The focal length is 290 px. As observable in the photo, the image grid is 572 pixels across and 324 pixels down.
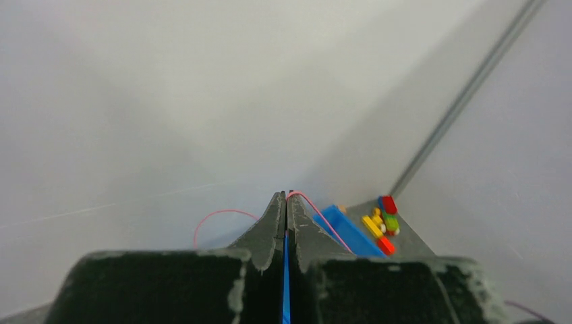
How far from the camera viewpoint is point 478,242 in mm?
855

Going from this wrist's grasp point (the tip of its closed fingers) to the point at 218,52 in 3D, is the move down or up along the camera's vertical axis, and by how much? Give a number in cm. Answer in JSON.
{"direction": "up", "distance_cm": 16.9}

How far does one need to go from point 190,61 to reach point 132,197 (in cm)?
25.4

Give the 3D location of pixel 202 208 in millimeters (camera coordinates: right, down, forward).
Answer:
(-181, 95, 599)

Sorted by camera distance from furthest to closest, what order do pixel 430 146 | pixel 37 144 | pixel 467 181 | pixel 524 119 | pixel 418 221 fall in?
1. pixel 418 221
2. pixel 430 146
3. pixel 467 181
4. pixel 524 119
5. pixel 37 144

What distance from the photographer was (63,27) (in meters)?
0.292

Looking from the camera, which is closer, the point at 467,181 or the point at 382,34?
the point at 382,34

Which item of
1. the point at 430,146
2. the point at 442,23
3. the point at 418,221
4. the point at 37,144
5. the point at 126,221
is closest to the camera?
the point at 37,144

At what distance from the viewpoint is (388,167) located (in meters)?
0.928

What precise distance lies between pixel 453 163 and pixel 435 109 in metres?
0.192

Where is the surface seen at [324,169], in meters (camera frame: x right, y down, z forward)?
(0.087, 0.018, 0.739)

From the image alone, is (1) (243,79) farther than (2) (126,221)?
No

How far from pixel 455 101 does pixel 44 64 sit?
36.16 inches

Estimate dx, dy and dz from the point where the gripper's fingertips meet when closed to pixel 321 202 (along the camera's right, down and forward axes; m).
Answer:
(0.093, 0.098, 0.706)

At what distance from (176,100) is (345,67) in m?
0.306

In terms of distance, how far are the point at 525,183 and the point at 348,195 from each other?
46.1 centimetres

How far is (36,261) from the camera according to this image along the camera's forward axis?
0.470 meters

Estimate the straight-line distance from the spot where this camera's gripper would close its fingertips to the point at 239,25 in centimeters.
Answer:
31.8

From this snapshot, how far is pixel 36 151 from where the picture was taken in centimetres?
35.8

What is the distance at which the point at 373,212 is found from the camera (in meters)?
0.978

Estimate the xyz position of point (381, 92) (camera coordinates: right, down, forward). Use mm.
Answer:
(202, -154, 644)

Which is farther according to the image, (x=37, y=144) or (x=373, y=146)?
(x=373, y=146)

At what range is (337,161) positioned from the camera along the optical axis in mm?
746

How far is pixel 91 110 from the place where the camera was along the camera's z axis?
0.359 meters

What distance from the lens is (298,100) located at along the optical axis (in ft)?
1.749

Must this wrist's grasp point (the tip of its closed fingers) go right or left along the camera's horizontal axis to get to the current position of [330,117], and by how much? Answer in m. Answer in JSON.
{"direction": "right", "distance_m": 0.087}

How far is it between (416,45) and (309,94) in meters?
0.260
